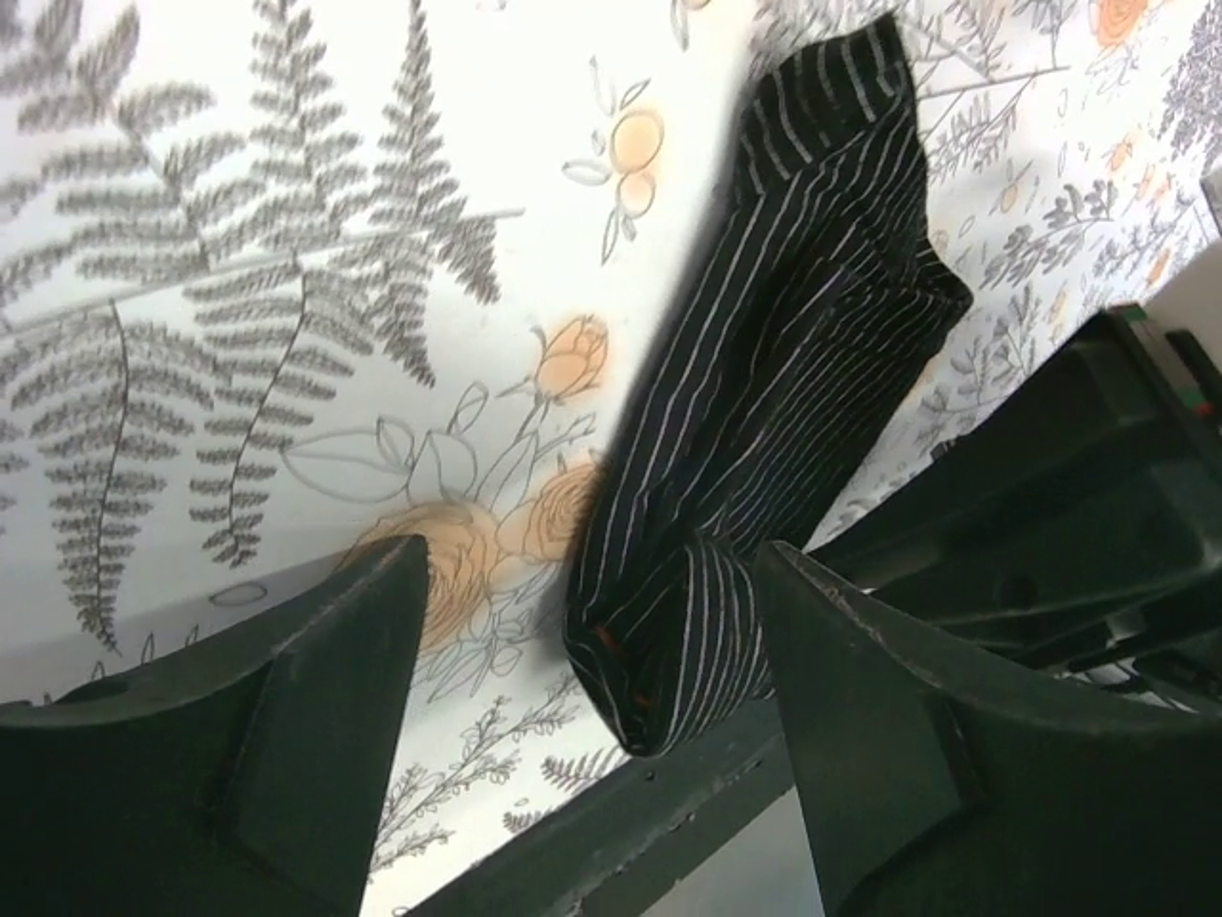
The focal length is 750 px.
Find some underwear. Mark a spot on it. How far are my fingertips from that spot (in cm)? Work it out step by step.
Where the fingertips would meet: at (589, 556), depth ≈ 14.9 cm
Underwear: at (764, 421), depth ≈ 18.3 cm
Ahead = object depth − fingertip depth = 18.3 − 14.9 = 3.4 cm
Right of the fingertips ≈ 4.3 cm
Down from the fingertips ≈ -2.9 cm
Straight-line distance = √(ahead² + right² + down²) = √(3.4² + 4.3² + (-2.9)²) = 6.2 cm
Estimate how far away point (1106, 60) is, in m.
0.251
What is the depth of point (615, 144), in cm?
13.9
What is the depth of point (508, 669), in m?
0.190
